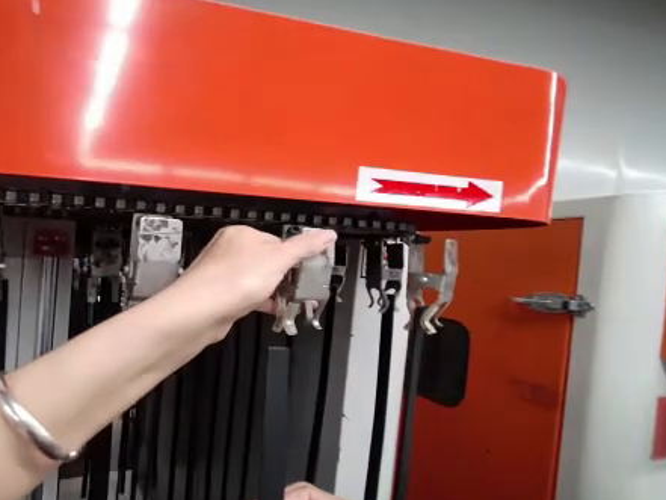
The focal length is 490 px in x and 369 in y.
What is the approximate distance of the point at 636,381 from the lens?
99.8 centimetres

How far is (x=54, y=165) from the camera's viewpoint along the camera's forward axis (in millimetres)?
241

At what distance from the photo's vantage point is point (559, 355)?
1.072m

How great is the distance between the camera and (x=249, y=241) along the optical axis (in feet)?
0.897

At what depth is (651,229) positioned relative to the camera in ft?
3.326

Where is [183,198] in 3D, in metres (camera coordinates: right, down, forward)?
(-0.096, -0.044, 0.301)

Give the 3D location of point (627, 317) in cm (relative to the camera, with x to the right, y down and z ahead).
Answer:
(48.9, 15.8, 100.3)

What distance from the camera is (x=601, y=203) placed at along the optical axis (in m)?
1.028

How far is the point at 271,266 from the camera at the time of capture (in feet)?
0.836

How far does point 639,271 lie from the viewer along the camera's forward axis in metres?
1.006

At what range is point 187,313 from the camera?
21.5cm
